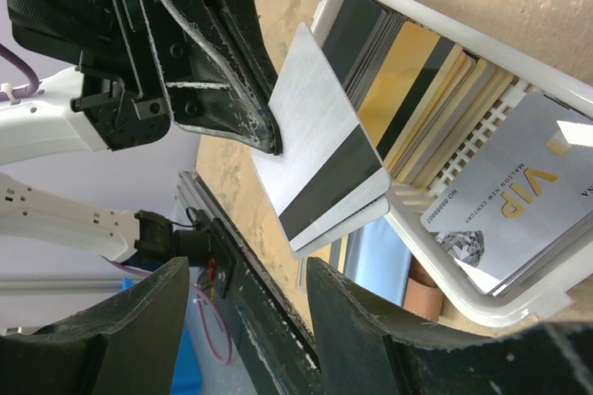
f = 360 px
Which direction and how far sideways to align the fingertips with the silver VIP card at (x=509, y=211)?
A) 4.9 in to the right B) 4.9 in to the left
A
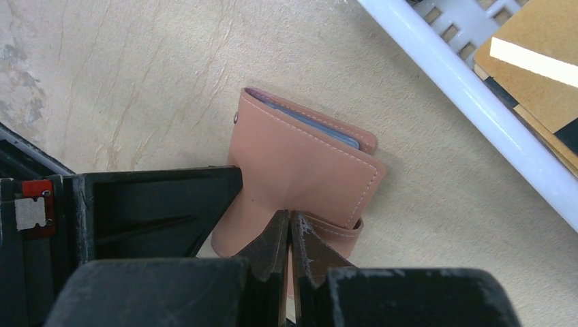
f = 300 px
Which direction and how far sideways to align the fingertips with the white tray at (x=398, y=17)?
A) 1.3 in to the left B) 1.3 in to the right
B
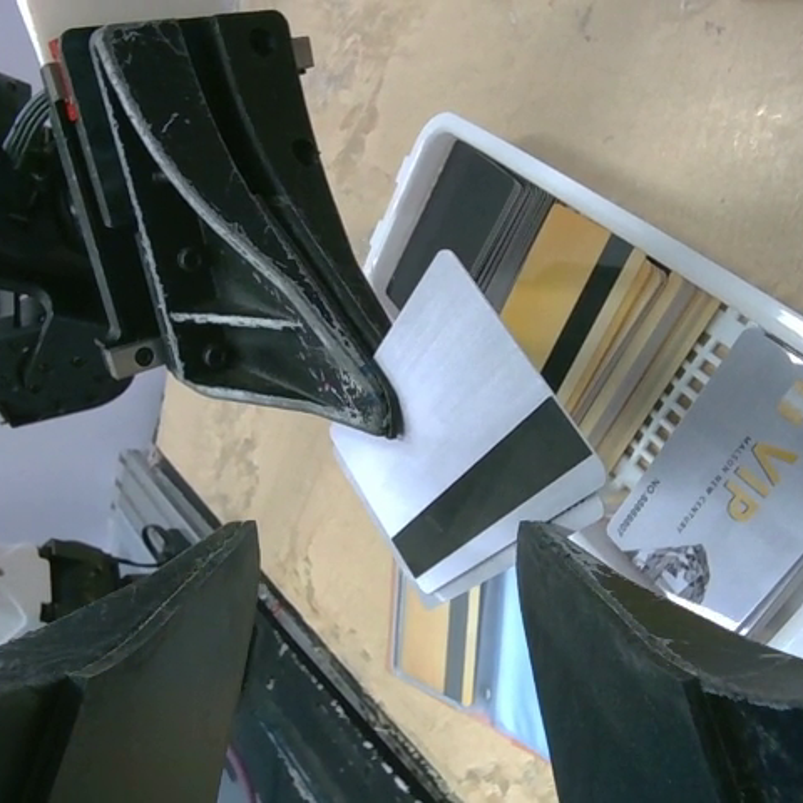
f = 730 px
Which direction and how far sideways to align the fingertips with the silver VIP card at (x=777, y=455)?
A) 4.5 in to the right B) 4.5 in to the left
A
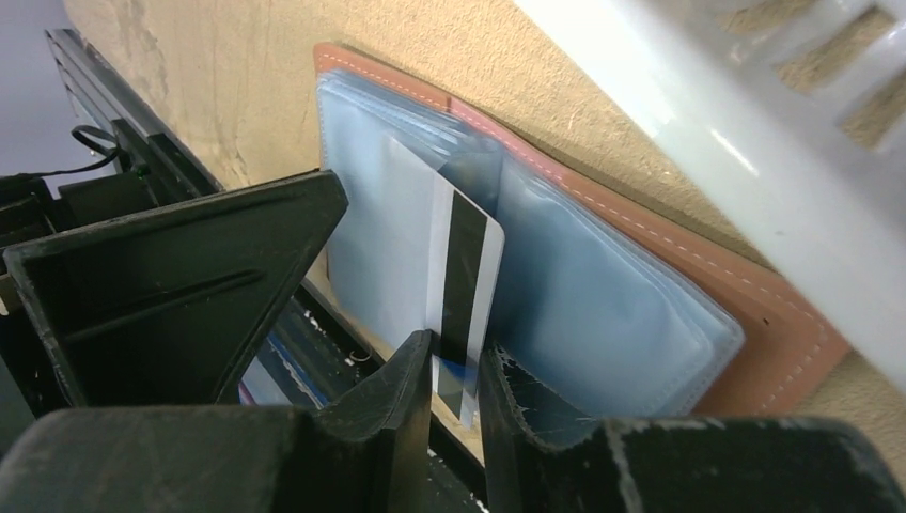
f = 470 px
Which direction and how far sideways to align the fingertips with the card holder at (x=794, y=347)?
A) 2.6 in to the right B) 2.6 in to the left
A
